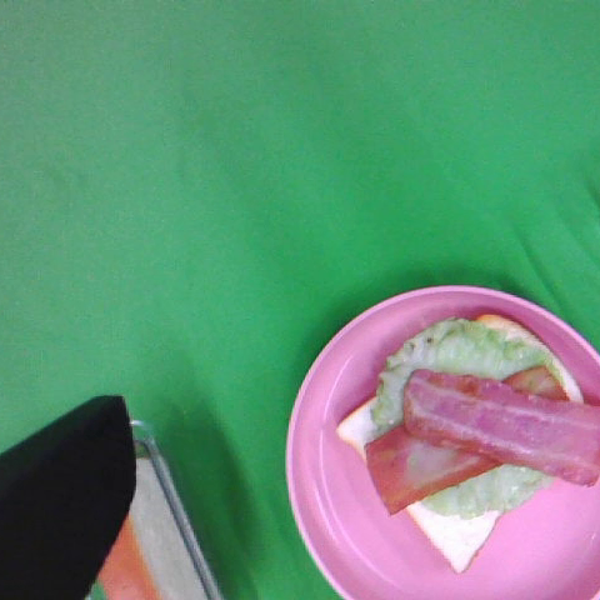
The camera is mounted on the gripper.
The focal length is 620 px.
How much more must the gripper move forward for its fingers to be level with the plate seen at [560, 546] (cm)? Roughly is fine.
19 centimetres.
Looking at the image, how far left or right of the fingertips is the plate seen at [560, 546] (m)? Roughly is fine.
Right: 0.11 metres.
